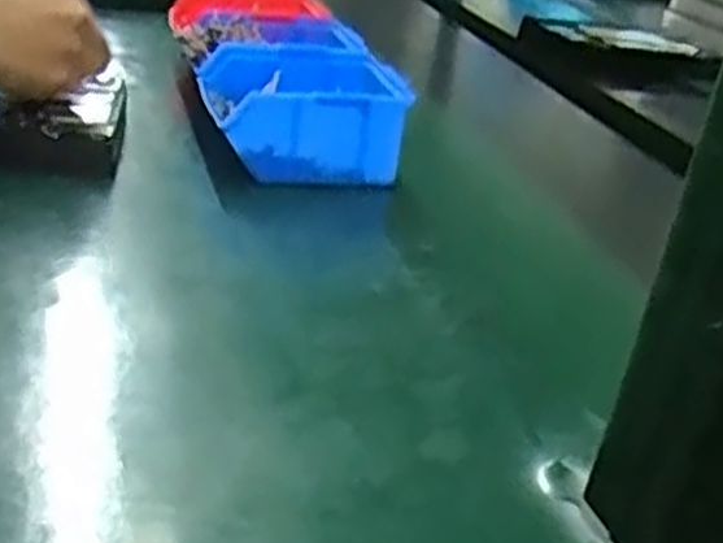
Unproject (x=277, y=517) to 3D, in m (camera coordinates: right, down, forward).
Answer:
(-0.031, 0.091, 0.384)

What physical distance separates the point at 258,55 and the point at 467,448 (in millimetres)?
417

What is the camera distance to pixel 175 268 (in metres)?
0.56

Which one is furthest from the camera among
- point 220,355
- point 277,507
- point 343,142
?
point 343,142

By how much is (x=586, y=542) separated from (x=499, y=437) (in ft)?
0.23

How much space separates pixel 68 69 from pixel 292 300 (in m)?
0.23

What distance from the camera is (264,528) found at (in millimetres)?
380

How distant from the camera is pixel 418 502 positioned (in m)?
0.41

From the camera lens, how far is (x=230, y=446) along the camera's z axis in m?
0.42

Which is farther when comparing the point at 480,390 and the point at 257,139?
the point at 257,139

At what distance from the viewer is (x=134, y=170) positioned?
27.51 inches

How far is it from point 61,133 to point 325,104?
172mm

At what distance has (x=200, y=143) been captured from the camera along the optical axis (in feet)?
2.42

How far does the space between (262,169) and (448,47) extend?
5.644 ft

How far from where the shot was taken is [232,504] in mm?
386

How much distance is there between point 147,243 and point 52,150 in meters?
0.12

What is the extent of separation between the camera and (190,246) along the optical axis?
0.59 m

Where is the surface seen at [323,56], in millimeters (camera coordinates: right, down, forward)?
(-28, -161, 776)

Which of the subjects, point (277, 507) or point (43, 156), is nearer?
point (277, 507)

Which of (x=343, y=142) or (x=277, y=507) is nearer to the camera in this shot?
(x=277, y=507)

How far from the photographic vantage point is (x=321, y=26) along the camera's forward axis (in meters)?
0.85

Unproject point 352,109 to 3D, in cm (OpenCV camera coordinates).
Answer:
(-0.6, -10.8, 69.0)

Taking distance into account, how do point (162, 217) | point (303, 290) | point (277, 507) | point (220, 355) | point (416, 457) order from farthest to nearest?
point (162, 217)
point (303, 290)
point (220, 355)
point (416, 457)
point (277, 507)
